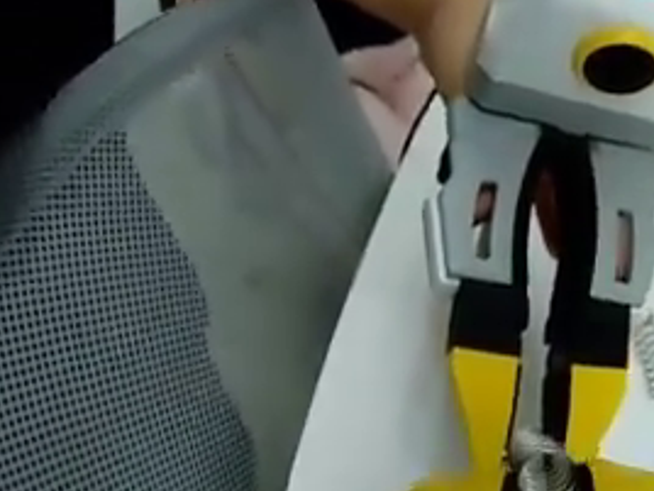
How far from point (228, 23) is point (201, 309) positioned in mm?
149

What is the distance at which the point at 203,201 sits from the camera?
0.266 metres

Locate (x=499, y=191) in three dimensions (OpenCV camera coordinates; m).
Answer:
(0.055, -0.018, 0.160)

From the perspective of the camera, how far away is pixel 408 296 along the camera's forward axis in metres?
0.301

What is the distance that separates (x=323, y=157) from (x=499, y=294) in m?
0.204

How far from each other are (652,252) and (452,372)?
0.264 ft

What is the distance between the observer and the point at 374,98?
80.2 centimetres

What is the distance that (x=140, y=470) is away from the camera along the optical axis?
216 millimetres

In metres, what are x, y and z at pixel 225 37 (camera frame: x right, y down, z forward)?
(-0.063, -0.110, 0.269)

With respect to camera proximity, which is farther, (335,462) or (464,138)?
(335,462)

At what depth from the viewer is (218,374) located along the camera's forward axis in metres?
0.259

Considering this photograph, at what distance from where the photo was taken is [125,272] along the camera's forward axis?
22.8 cm

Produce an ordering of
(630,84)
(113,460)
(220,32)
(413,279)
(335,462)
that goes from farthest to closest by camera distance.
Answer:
(413,279) → (220,32) → (335,462) → (113,460) → (630,84)

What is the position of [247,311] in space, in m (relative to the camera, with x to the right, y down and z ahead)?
(-0.045, 0.035, 0.281)

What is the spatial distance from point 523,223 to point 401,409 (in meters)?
0.132

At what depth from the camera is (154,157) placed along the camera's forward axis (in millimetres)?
246

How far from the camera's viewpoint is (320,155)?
13.11 inches

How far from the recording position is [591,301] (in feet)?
0.488

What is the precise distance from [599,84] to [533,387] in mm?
173

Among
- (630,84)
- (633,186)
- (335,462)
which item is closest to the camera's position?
(630,84)

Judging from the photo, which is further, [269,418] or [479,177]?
[269,418]

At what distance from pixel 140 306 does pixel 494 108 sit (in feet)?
0.579

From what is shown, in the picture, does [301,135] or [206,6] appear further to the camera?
[301,135]
